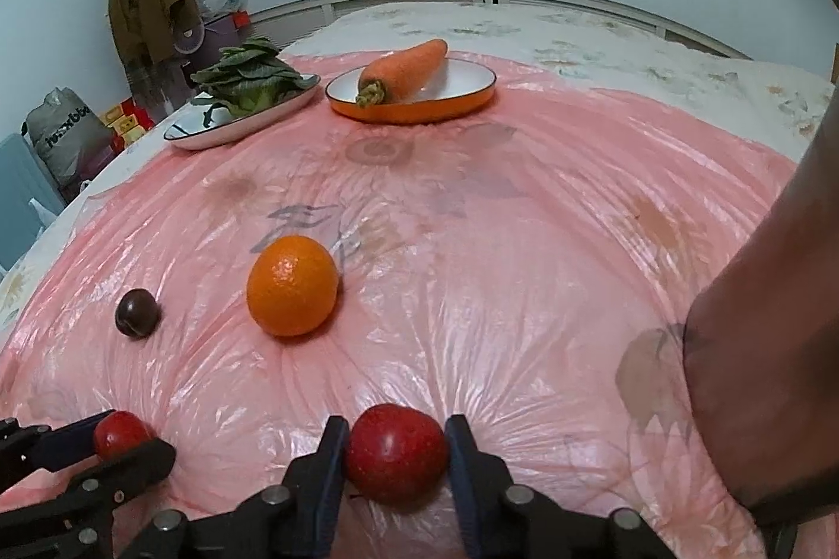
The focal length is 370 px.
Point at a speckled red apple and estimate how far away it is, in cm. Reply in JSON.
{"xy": [397, 453], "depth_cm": 9.9}
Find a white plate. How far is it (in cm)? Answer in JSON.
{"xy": [228, 132], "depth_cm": 28.4}
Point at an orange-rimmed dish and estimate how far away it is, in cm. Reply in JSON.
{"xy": [406, 111], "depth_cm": 26.0}
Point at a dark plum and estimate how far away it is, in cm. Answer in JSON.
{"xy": [137, 313], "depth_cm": 16.0}
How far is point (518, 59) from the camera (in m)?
0.371
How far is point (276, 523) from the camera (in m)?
0.070
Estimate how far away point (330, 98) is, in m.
0.288
